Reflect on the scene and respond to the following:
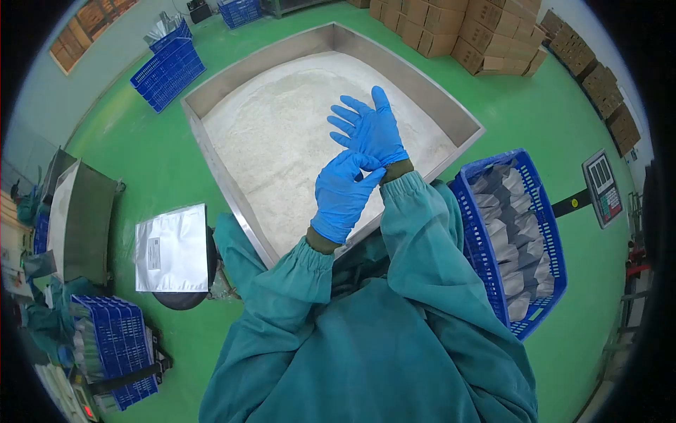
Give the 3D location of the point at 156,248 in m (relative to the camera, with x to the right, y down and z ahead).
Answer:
(-0.538, 0.101, 0.512)

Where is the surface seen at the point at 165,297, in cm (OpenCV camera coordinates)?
(-51.2, 25.4, 49.7)

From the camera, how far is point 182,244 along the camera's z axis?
516 millimetres

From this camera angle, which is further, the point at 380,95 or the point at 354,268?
the point at 354,268

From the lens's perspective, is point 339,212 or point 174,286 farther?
point 174,286

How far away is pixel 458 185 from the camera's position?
0.567 metres

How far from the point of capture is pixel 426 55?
143.2 cm

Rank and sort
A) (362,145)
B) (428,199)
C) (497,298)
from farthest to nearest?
(497,298), (362,145), (428,199)

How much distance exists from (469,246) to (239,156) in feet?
2.735

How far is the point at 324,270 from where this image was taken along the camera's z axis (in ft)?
1.014

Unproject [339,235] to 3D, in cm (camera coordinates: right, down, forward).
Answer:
(1.3, 2.7, 29.8)

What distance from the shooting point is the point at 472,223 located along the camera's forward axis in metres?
0.547

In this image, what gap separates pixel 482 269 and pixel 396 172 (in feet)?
1.646

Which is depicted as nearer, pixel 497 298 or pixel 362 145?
pixel 362 145

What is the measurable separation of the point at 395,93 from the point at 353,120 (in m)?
0.500

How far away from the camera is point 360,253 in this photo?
496mm

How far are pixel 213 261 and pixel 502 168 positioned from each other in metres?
1.025

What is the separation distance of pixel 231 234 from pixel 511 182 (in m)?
1.021

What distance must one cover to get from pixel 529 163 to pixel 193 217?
1185mm

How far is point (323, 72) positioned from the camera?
674 millimetres

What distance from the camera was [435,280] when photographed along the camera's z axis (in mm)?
284

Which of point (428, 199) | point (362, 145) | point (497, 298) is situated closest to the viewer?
point (428, 199)

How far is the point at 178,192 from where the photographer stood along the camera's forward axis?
1.630m
